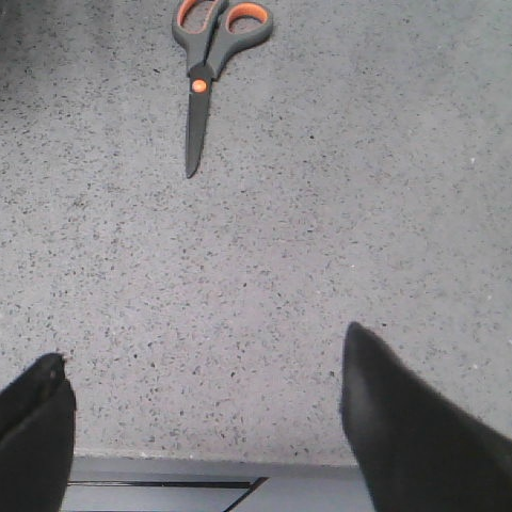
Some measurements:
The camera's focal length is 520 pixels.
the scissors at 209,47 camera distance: 408 millimeters
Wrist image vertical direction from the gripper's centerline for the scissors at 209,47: Up
